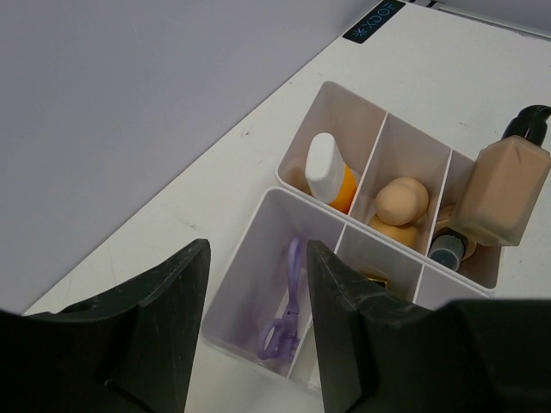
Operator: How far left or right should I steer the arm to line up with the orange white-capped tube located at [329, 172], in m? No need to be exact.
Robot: right: 0.04 metres
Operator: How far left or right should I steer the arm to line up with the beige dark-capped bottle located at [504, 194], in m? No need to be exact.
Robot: right: 0.16 metres
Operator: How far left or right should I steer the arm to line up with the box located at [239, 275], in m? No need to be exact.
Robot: left: 0.01 metres
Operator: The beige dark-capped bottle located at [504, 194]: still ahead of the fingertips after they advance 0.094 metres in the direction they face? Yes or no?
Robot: no
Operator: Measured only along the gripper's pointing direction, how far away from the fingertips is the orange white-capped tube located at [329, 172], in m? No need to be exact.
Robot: ~0.05 metres
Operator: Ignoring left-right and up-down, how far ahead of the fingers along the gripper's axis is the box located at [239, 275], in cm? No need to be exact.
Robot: ~1 centimetre
